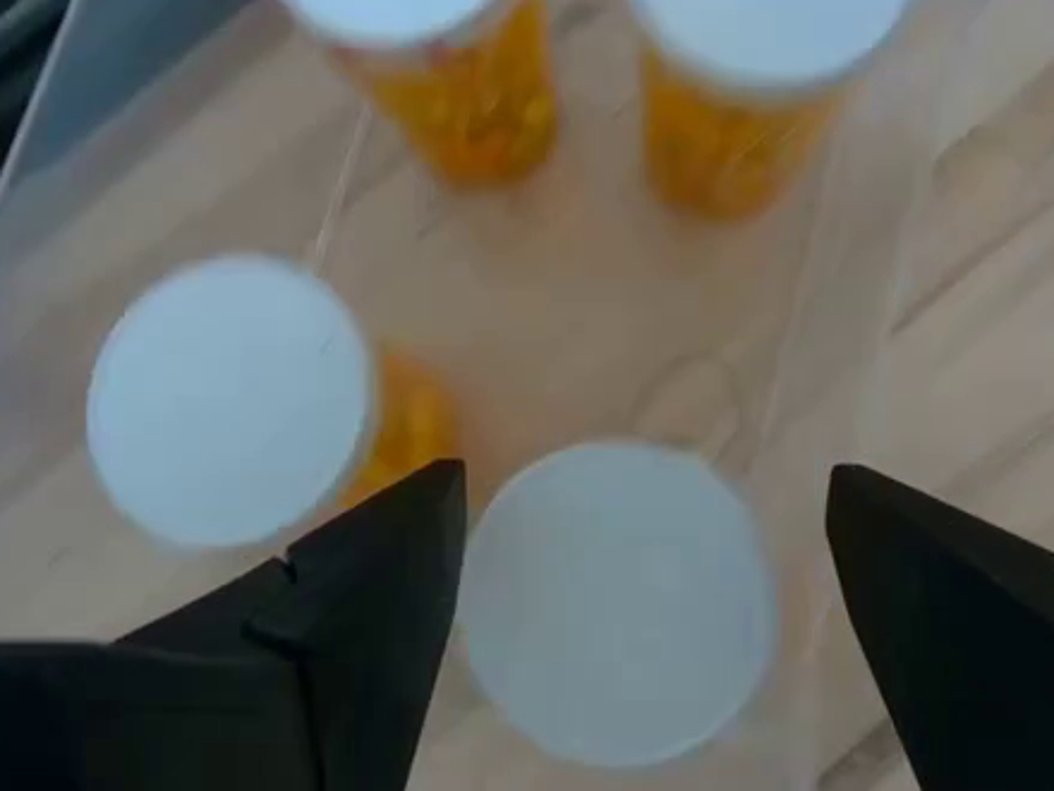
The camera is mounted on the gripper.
Quick check: width of the white cap located at (231, 411), in mm? -> 43 mm
How far are the pale amber medicine bottle located at (418, 3) and the white cap located at (231, 411) from each other, in mm? -> 71 mm
The white cap located at (231, 411) — depth, in mm? -> 116 mm
